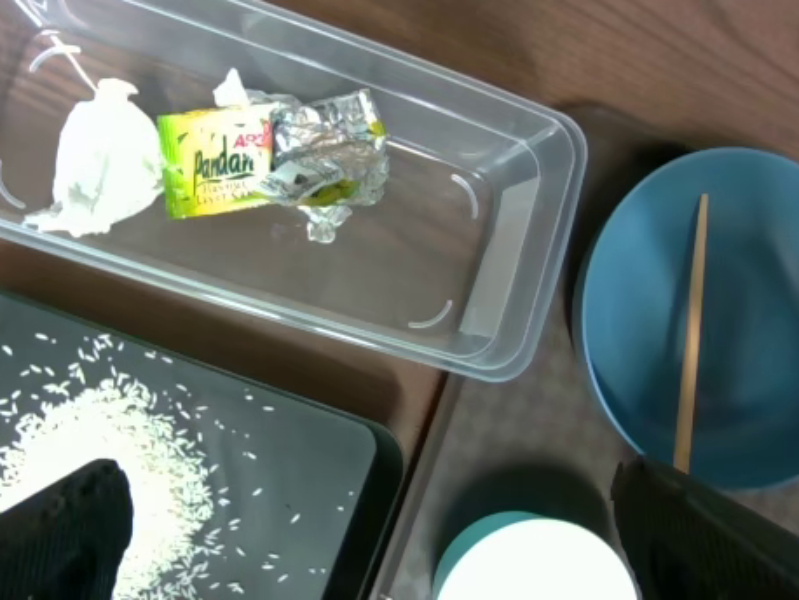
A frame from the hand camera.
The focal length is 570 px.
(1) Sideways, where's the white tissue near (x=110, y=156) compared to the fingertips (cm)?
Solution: Maybe 13.5 cm to the left.
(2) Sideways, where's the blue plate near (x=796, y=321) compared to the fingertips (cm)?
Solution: Maybe 28.7 cm to the right.
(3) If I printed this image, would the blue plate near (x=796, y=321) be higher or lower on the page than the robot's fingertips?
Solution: The blue plate near (x=796, y=321) is higher in the image.
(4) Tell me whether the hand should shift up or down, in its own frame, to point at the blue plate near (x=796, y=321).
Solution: You'd move down.
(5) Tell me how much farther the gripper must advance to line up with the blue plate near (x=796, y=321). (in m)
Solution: Roughly 0.257 m ahead of the tips.
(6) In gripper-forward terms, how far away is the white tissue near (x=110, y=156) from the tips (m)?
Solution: Estimated 0.225 m.
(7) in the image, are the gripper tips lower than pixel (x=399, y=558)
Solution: No.
